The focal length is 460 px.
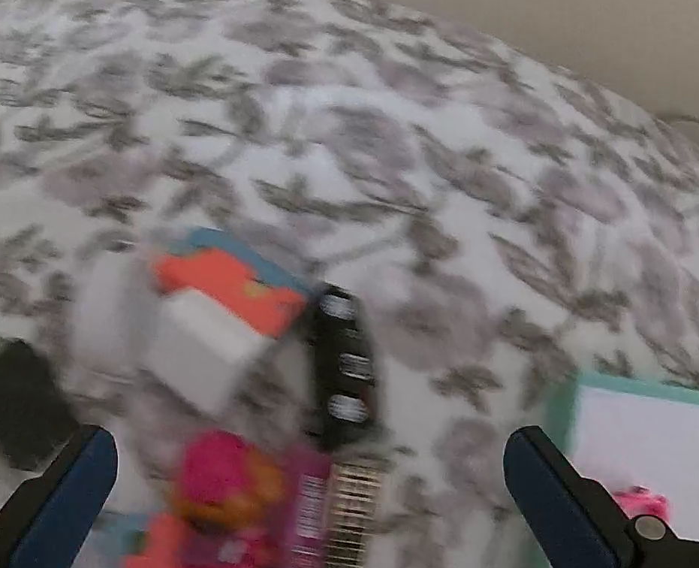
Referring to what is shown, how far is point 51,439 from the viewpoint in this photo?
0.163m

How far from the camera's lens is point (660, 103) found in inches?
14.43

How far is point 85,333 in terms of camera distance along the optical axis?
0.689 feet

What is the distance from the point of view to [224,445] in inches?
6.52

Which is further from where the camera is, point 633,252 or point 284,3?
point 284,3

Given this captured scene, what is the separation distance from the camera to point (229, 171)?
26.2cm

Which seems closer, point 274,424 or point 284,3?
point 274,424

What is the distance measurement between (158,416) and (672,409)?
0.938ft

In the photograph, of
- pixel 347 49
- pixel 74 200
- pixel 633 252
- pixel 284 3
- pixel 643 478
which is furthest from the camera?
pixel 284 3

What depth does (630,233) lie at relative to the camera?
0.913 feet

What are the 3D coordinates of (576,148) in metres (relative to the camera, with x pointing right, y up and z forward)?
(0.174, 0.102, 0.309)

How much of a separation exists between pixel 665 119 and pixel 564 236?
26.7cm

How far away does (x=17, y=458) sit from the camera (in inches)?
6.06

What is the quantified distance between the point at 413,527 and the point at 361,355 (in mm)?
84

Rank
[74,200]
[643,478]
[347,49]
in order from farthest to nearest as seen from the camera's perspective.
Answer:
[347,49]
[74,200]
[643,478]

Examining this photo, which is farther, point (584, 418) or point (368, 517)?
point (584, 418)

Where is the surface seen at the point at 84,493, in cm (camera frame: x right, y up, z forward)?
(-5.7, -4.5, 8.0)

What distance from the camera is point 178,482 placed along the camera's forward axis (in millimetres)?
162

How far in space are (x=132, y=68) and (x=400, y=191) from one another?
232mm

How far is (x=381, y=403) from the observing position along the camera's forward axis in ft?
0.697

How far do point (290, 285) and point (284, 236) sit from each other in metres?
0.042

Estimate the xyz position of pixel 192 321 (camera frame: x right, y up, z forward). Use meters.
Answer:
(-0.064, -0.015, 0.180)

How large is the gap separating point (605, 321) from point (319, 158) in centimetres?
19.9
